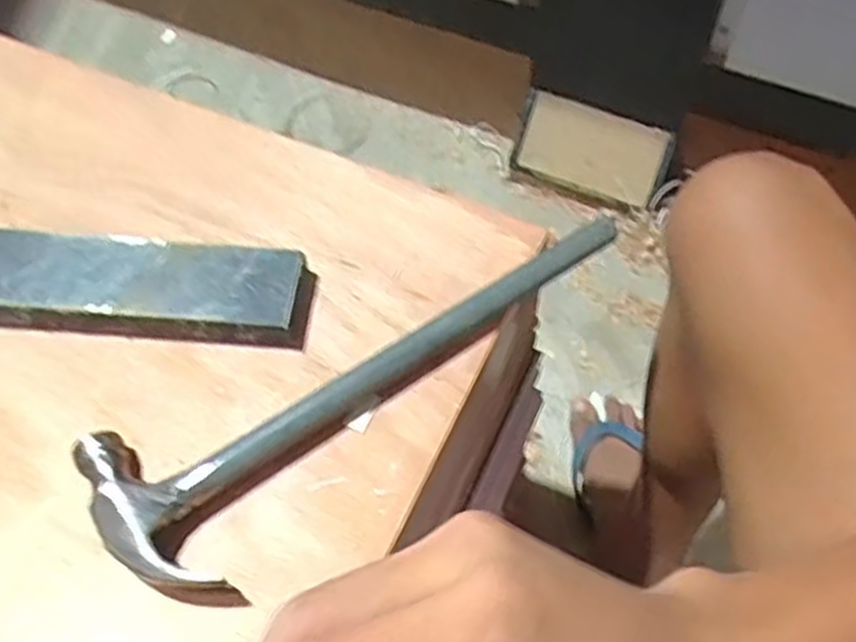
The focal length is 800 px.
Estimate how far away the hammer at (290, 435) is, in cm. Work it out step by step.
Opposite edges: (76, 466), (616, 236)
Actual size across the view ~ 31.8 cm
Size in the image = sqrt((616 - 76)**2 + (466 - 236)**2) = 587 px
Depth = focal length * actual size / size in the image = 800 * 31.8 / 587 = 43.3 cm
